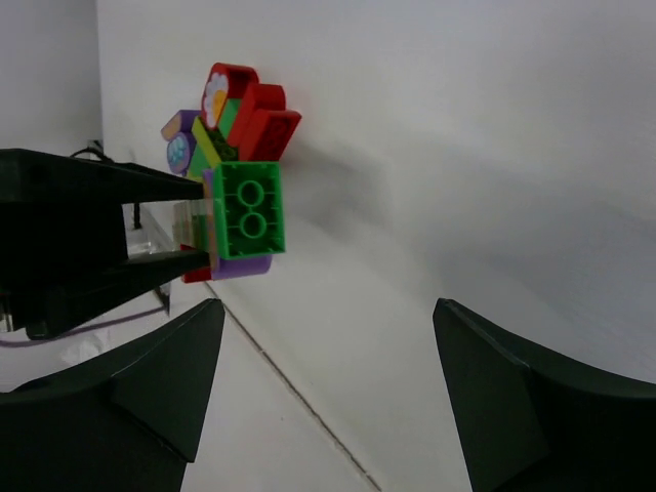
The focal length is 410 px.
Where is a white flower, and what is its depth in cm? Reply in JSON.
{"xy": [215, 96], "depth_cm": 36.1}
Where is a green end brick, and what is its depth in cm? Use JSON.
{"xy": [247, 187], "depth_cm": 20.4}
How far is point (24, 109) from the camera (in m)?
0.731
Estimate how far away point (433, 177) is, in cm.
24.7
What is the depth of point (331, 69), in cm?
29.4
